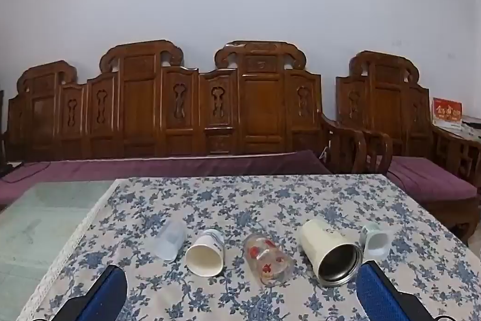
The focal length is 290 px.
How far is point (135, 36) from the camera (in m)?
1.473
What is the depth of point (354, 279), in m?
0.499
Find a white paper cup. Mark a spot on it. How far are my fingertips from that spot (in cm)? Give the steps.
Where the fingertips would meet: at (242, 259), depth ≈ 13.1 cm
White paper cup: at (205, 256), depth ≈ 50.8 cm
Ahead = object depth − fingertip depth = 50.8 − 13.1 = 37.7 cm
Right of the fingertips ≈ -6.8 cm
Down from the fingertips ≈ 9.4 cm
Total distance = √(ahead² + right² + down²) = √(37.7² + (-6.8)² + 9.4²) = 39.4 cm
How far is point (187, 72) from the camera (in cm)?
153.4
